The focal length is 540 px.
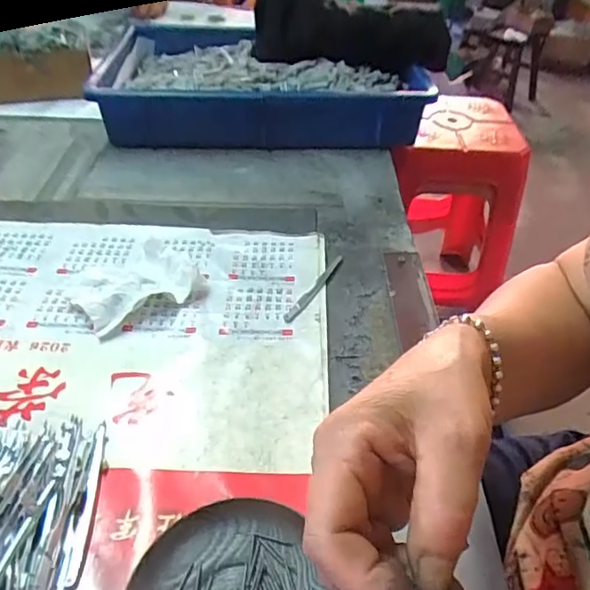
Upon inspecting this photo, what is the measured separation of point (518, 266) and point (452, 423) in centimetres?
196.0

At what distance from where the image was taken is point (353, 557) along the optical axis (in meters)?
0.18

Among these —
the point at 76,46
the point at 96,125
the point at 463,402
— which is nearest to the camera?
the point at 463,402

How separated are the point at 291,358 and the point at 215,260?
0.15 metres

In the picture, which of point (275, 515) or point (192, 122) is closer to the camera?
point (275, 515)

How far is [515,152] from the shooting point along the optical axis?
109.4cm

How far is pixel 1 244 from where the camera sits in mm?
544

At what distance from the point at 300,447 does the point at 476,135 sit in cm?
99.3

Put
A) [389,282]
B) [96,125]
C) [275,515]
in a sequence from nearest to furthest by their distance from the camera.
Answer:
[275,515], [389,282], [96,125]

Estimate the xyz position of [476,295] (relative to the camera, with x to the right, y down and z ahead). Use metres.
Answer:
(0.422, 0.001, 1.249)

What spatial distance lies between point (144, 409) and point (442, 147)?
3.032 feet

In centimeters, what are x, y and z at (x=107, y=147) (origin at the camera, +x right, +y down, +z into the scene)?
(-25.0, -19.6, 71.5)

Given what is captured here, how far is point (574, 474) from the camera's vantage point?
1.362 ft

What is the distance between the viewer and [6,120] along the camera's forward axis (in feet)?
2.55

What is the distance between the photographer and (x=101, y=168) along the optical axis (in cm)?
67.2

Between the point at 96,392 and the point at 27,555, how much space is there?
0.401ft

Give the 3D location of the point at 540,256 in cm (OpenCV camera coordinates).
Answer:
(92.6, -14.6, 202.6)

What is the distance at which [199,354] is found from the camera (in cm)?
43.6

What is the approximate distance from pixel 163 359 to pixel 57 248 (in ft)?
0.66

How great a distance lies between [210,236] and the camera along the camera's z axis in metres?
0.56

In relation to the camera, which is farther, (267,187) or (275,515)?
(267,187)

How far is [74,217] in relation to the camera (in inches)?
22.91

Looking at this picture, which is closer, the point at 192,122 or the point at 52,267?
the point at 52,267
